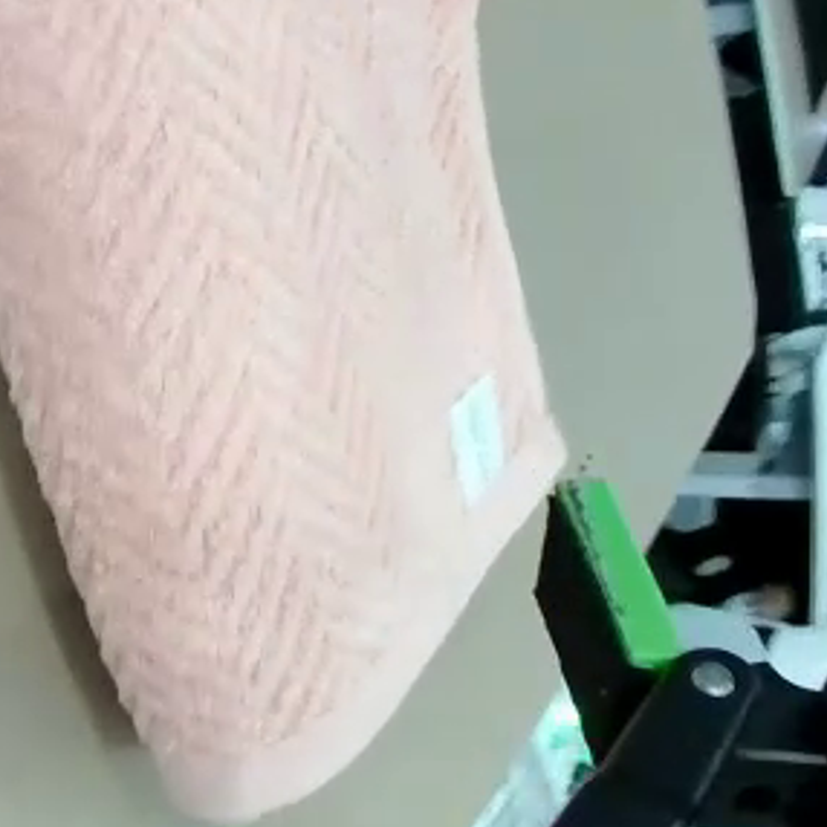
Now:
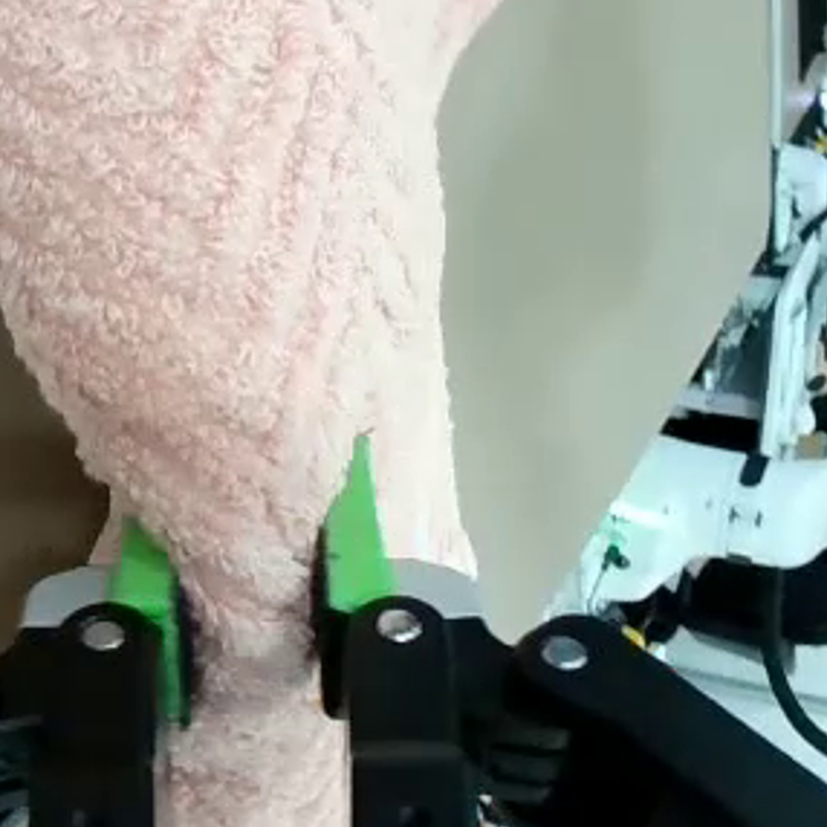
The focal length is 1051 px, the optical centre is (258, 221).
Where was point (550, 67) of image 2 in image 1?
hidden
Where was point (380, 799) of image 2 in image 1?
on the gripper
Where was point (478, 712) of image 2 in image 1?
on the gripper
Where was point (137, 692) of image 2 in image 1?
on the gripper
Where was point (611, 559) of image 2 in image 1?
hidden
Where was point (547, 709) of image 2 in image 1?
on the gripper
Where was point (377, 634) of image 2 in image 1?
on the gripper
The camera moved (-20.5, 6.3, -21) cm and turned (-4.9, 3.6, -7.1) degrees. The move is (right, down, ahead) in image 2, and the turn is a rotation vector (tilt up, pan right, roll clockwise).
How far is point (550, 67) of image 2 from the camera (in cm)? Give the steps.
Same point in image 1: hidden, so can't triangulate
Estimated depth ≈ 49.1 cm
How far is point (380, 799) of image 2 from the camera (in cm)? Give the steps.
Same point in image 1: it moves with the camera, so can't triangulate
Estimated depth ≈ 8.3 cm
